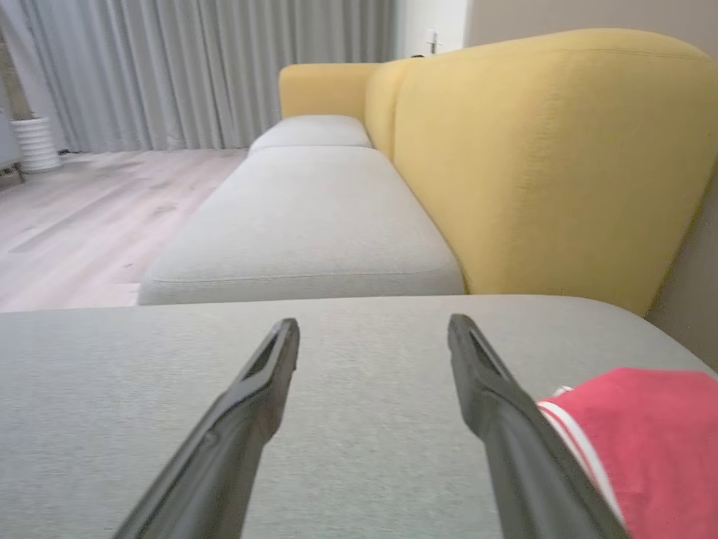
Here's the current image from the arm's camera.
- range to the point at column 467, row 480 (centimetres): 23
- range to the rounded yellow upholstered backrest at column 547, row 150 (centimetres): 49
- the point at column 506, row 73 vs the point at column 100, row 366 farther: point at column 506, row 73
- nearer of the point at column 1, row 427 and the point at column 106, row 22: point at column 1, row 427
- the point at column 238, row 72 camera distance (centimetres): 331
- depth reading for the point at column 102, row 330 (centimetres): 40
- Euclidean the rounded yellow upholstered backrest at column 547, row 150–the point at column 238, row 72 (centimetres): 345
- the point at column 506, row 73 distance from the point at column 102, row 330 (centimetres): 65
